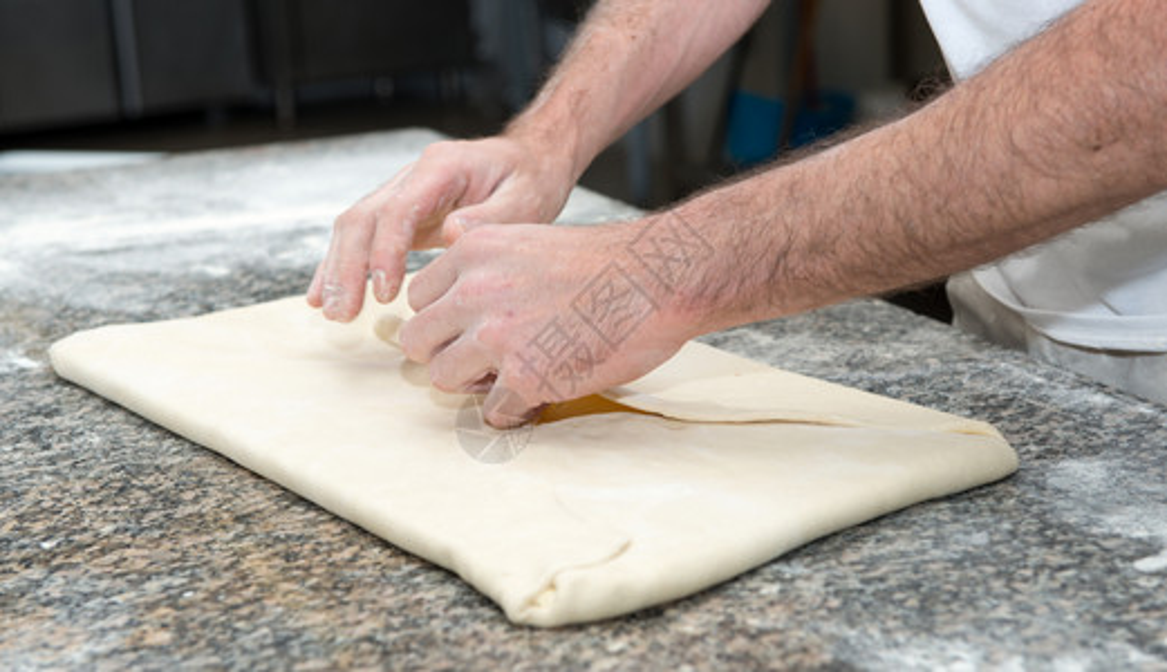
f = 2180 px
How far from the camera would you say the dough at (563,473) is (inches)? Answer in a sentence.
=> Looking through the camera, the dough at (563,473) is about 42.5 inches away.
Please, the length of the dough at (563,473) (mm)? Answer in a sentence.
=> Along its longest axis, the dough at (563,473) measures 480 millimetres.
